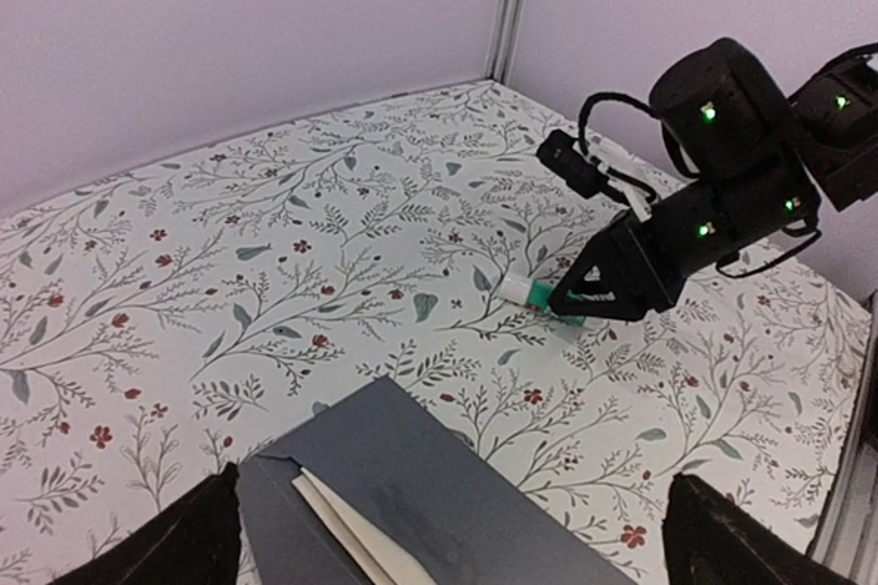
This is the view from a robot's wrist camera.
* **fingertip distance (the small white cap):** 33.6 cm
